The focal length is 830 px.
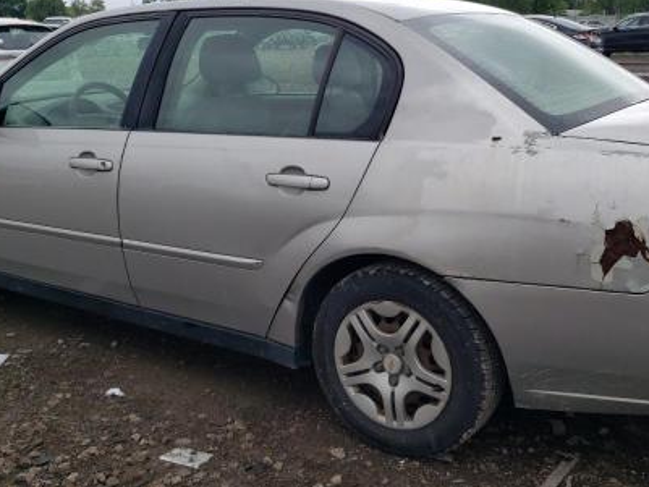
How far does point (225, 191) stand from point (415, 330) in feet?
2.95

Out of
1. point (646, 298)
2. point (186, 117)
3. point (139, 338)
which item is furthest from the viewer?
point (139, 338)

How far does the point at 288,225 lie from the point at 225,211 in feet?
0.95

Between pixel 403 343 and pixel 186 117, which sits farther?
pixel 186 117

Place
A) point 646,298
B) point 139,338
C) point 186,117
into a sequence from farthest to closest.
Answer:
point 139,338, point 186,117, point 646,298

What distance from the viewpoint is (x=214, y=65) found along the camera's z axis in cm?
340

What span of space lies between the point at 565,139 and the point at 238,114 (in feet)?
4.27

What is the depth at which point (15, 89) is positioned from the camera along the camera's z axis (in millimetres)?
4032

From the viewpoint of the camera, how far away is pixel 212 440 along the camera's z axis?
10.5ft

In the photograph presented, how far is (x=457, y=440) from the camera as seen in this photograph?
282cm

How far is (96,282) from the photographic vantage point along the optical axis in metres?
3.72

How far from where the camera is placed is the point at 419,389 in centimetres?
285

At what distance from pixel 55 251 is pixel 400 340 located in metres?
1.80

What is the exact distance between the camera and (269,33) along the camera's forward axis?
3316 millimetres

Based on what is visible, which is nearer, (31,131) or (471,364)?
(471,364)

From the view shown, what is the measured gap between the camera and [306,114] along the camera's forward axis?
10.0 feet

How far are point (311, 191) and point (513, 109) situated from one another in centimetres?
75

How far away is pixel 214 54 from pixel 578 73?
1452 millimetres

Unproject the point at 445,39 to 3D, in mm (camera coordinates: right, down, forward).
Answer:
(434, -727, 2970)

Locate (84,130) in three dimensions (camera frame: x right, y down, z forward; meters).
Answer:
(-1.05, -0.50, 3.69)

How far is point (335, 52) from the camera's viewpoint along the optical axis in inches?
121

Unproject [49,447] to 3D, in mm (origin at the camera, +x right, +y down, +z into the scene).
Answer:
(-1052, 781, 3177)

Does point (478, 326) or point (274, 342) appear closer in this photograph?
point (478, 326)
